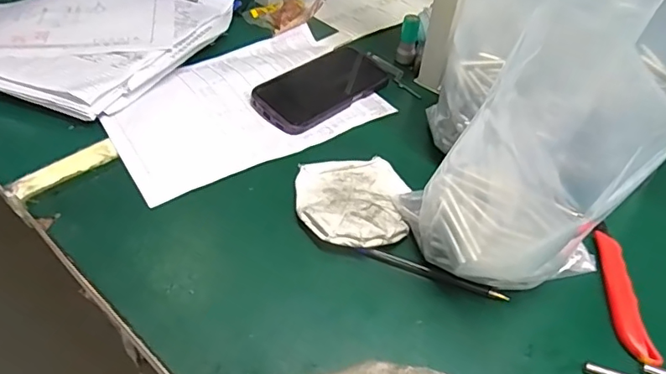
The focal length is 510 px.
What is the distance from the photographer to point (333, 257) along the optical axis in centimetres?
43.8

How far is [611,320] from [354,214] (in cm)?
22.2

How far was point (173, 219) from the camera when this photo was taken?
0.457 m

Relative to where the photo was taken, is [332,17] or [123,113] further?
[332,17]

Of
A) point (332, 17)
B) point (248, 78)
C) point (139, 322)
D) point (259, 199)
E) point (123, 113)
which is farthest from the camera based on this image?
point (332, 17)

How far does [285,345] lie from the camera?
0.386m

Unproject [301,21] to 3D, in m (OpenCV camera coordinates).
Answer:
(-0.042, -0.221, 0.683)

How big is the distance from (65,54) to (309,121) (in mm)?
305

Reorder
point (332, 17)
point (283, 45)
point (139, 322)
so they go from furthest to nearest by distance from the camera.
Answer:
point (332, 17)
point (283, 45)
point (139, 322)

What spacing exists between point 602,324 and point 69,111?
53.6 centimetres

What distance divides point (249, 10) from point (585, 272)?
0.575 metres

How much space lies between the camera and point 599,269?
0.440m

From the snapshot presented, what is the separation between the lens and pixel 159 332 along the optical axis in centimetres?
37.9

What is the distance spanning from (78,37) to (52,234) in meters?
0.308

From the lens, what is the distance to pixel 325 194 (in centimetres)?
47.9

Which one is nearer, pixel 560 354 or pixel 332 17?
pixel 560 354

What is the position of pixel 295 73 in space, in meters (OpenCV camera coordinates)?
(-0.045, -0.137, 0.616)

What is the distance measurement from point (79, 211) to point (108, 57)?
0.234m

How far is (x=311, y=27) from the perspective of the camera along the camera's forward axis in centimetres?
71.0

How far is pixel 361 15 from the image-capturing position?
0.783 metres

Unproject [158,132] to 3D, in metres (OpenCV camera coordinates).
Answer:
(-0.181, -0.056, 0.534)

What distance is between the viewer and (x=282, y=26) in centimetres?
68.8

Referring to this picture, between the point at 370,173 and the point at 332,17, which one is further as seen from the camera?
the point at 332,17
